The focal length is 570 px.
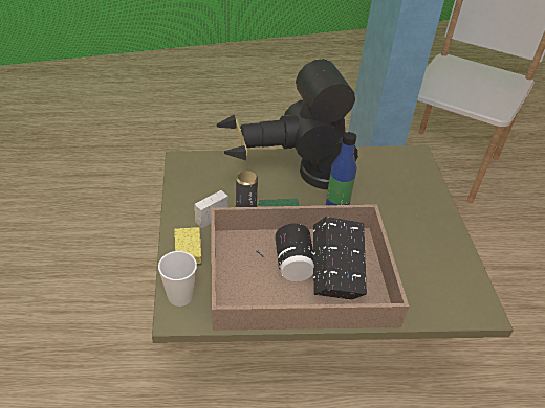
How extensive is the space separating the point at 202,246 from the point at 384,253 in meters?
0.423

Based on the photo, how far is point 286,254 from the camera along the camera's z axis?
127.9cm

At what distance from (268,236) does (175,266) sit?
0.270m

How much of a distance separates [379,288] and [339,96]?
450 millimetres

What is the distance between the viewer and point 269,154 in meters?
1.657

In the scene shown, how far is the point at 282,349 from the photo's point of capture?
83.99 inches

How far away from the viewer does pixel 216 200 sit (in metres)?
1.411

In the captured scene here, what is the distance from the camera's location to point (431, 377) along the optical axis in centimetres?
209.9

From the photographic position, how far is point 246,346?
2.131m

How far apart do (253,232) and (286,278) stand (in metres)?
0.174

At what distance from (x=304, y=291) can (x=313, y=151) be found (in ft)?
1.171

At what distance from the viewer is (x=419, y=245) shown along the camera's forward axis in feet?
4.690

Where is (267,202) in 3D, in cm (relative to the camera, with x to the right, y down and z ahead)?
(-1.3, -0.4, 145.6)

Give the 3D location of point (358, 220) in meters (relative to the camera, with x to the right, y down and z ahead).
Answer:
(0.209, 0.040, 1.437)

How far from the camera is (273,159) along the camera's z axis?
164.0 centimetres

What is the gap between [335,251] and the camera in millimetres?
1248

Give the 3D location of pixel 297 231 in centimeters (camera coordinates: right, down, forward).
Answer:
(5.5, 6.3, 132.0)
